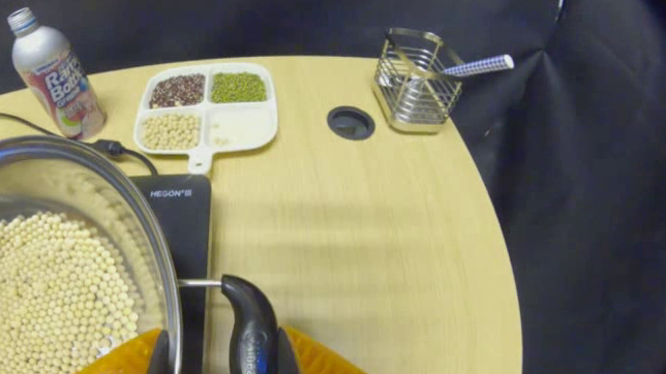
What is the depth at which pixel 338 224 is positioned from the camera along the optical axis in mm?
293

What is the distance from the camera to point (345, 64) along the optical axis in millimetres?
441

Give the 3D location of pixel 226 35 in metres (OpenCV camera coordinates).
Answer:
(-0.151, -0.285, 0.479)

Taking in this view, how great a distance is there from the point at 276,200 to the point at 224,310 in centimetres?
11.9

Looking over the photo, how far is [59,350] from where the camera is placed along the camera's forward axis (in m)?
0.13

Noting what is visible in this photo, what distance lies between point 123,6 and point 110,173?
42.7cm

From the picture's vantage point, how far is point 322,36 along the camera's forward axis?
0.52 metres

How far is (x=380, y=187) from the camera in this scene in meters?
0.32

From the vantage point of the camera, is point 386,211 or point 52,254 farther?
point 386,211

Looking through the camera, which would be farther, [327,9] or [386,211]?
[327,9]

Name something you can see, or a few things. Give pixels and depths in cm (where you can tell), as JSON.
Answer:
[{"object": "divided tray", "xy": [204, 110], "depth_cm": 33.8}, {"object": "wire holder", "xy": [415, 92]}]

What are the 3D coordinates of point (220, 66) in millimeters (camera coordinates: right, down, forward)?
(-134, -180, 392)

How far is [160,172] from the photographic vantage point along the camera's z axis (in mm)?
294

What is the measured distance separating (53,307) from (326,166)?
0.27 metres

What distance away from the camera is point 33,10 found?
298mm

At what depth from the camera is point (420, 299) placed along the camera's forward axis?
10.42 inches

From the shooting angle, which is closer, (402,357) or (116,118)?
(402,357)

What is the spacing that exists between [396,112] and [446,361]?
0.914ft
